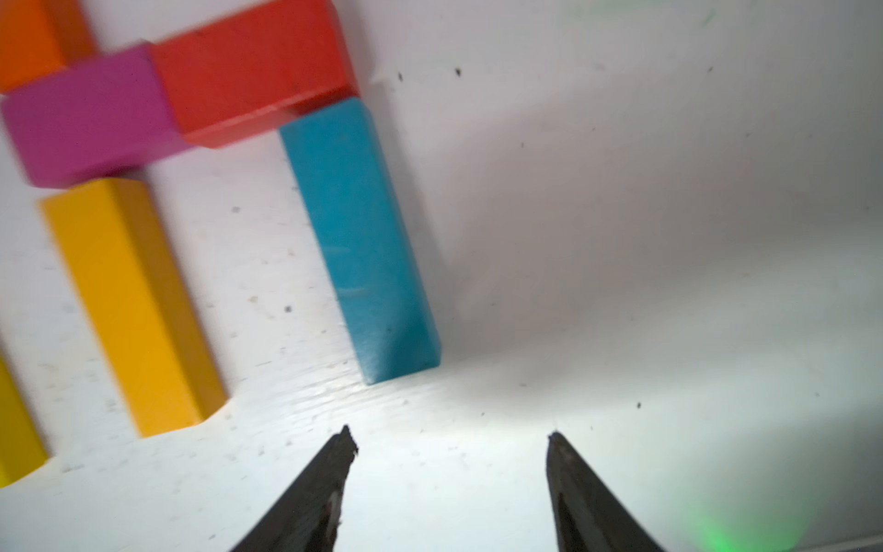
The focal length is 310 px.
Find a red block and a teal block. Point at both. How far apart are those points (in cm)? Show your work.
Red block: pixel (262, 67), depth ≈ 9.6 cm
Teal block: pixel (332, 144), depth ≈ 9.8 cm
Gap in the image plane ≈ 3.0 cm
Depth gap = 9.8 − 9.6 = 0.2 cm
Distance = √(gap in the image plane² + depth gap²) = √(3.0² + 0.2²) = 3.0 cm
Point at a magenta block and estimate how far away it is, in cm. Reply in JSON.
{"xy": [90, 121], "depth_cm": 10.0}
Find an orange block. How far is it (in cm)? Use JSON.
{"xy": [102, 219], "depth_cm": 10.5}
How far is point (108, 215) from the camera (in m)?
0.10
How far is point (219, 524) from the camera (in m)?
0.14
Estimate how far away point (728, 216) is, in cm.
11.1
